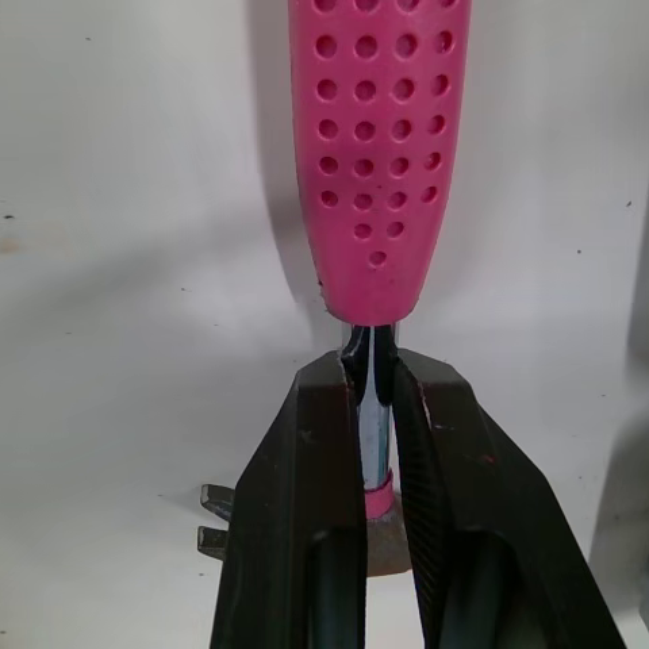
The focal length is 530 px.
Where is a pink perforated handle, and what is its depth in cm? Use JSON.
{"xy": [377, 64], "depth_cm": 6.3}
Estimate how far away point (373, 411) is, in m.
0.10
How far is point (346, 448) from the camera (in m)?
0.07
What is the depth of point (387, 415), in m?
0.10
